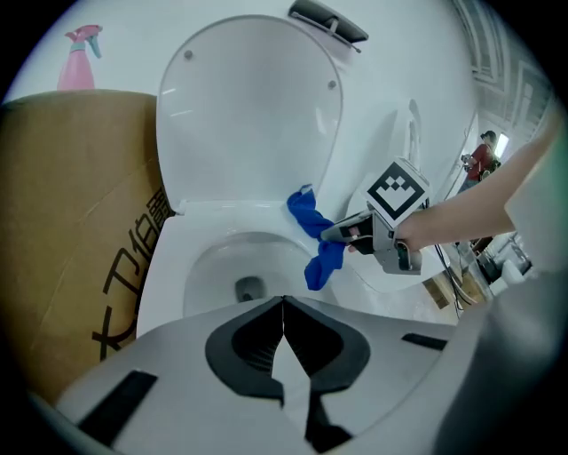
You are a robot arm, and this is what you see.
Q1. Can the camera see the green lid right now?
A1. No.

Q2. Do you have the raised lid in sight?
A2. Yes.

Q3. Can you tell me which is farther away, the point at (164,272) or the point at (401,197)?
A3. The point at (164,272).

Q4. Next: the point at (295,266) or the point at (368,272), which is closer to the camera?
A4. The point at (295,266).

